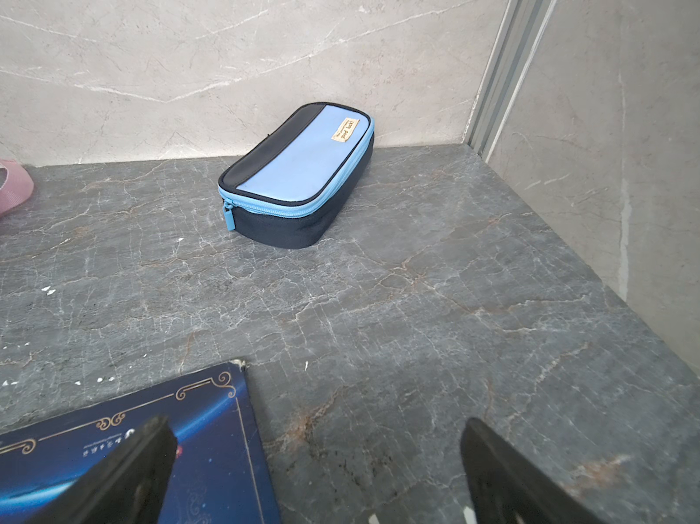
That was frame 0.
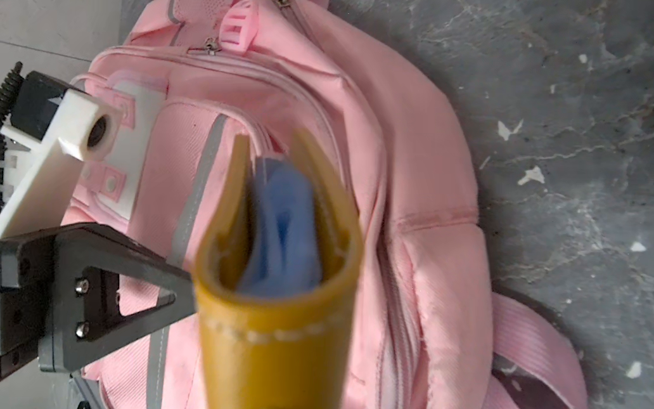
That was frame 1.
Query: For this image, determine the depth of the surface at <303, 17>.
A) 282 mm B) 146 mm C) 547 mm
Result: A
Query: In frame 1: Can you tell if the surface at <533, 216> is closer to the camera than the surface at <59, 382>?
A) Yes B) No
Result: A
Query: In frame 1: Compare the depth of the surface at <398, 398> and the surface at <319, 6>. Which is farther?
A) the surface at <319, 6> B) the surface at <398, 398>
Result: A
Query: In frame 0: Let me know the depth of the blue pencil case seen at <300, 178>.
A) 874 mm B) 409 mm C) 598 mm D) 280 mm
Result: D
